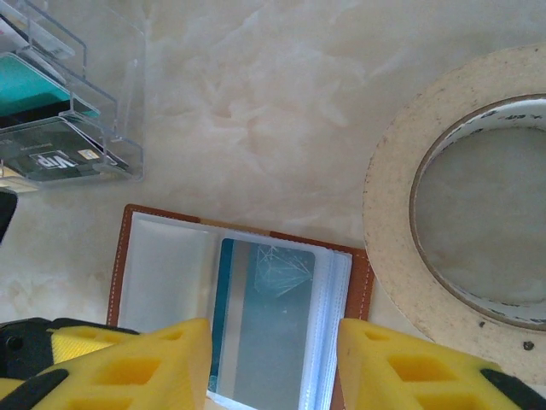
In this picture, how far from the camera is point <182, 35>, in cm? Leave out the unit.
21.8

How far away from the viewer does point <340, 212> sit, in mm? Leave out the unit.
174

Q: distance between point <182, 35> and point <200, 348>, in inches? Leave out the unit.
8.1

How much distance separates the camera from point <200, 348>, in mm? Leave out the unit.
82

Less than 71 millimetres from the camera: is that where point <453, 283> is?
No

